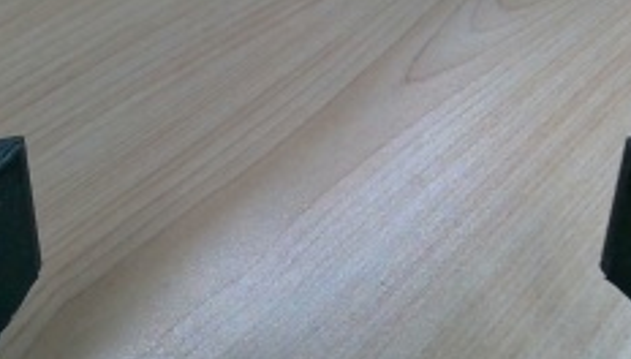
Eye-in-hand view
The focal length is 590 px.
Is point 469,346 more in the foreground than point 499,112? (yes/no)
yes
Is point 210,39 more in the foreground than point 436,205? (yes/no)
no
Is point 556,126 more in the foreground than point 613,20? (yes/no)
yes
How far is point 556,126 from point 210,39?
approximately 101 mm
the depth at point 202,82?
approximately 168 mm
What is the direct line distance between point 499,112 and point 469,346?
approximately 65 mm
